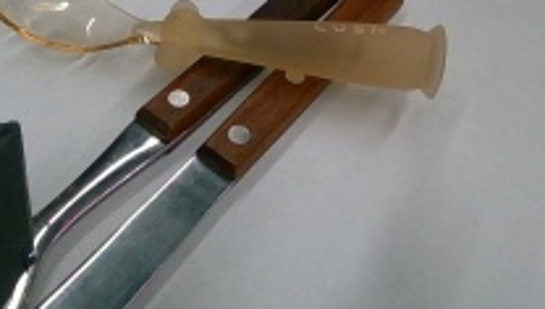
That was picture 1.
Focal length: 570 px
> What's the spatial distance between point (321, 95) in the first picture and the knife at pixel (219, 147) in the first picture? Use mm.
43 millimeters
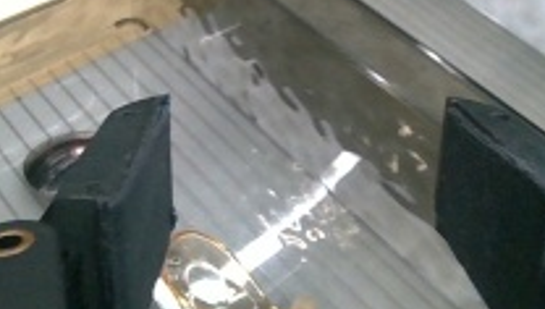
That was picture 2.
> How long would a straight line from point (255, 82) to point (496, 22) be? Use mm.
172 millimeters
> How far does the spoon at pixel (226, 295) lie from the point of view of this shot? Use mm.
226 millimeters
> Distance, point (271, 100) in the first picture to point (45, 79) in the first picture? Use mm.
67 millimeters
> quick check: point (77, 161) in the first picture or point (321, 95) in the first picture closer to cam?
point (77, 161) in the first picture
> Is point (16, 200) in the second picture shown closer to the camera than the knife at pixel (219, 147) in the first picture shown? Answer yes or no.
no
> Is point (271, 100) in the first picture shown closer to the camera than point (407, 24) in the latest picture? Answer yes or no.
yes
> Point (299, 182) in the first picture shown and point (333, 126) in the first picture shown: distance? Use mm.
23 millimeters
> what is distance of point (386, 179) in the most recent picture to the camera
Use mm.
250 millimeters
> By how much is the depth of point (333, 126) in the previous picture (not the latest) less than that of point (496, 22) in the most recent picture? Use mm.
184 millimeters
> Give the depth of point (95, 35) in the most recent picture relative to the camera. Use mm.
285 millimeters
